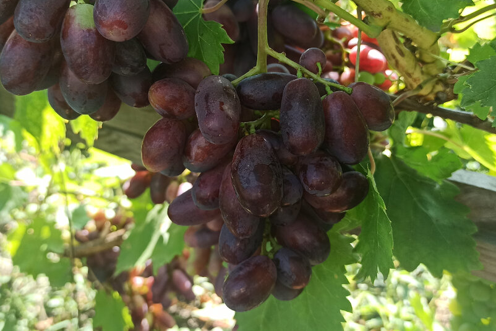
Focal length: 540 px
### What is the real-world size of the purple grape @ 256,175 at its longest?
around 0.031m

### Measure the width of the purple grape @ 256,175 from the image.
around 0.019m

